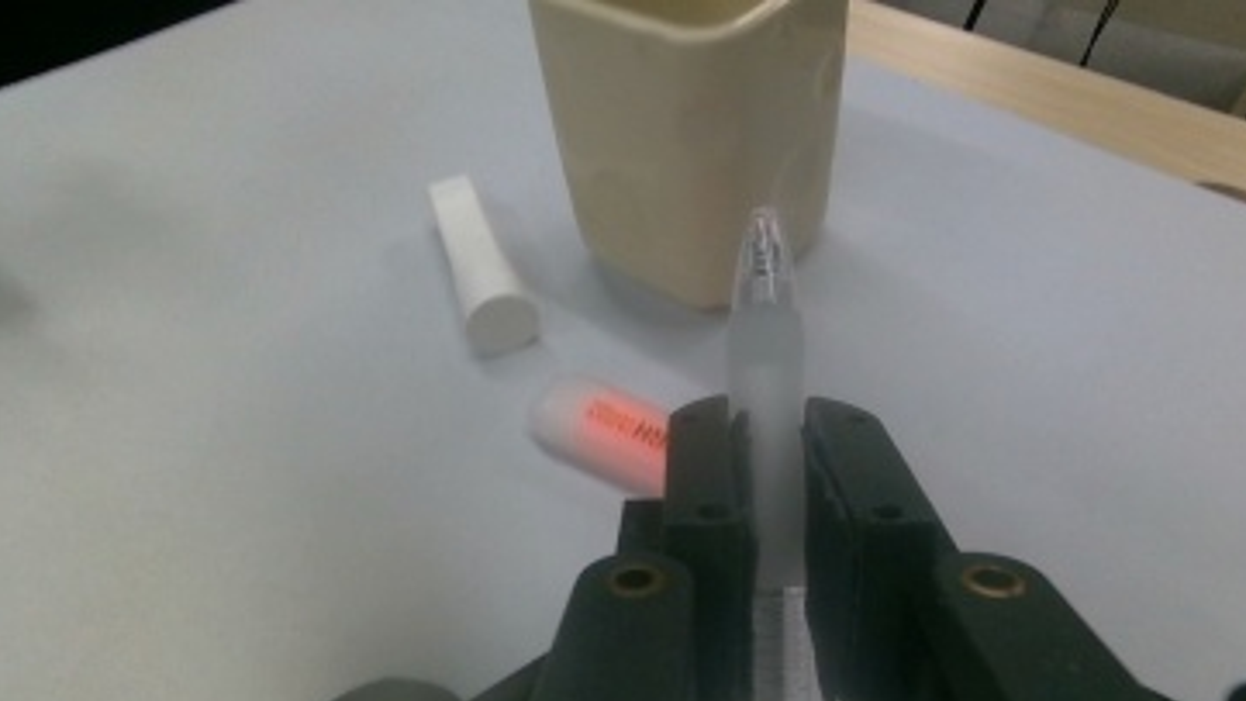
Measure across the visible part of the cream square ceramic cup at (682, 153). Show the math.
Real size ≈ 9.4 cm
Edge pixels: (560, 153), (830, 153)
Size in pixels = 830 - 560 = 270 px
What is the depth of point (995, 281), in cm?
28.8
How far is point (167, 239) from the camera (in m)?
0.331
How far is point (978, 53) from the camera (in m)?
0.435
